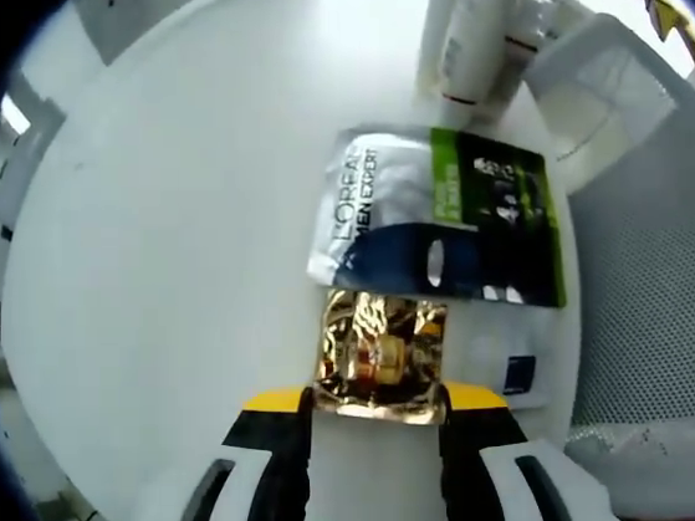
Q: Order point (231, 98) and point (335, 352) by distance to the camera: which is closest?
A: point (335, 352)
Q: In this picture, how far from the camera is point (257, 134)? Use cm. Number only.
A: 17.5
Q: Give an estimate of the distance between point (367, 56) and point (413, 495). Use cm. Number only.
A: 34.5
Q: Report the depth value at point (296, 102). Use cm. Number only.
A: 18.3
Q: Identify whichever of point (367, 56) and point (413, 495) lies farther from the camera.
A: point (367, 56)
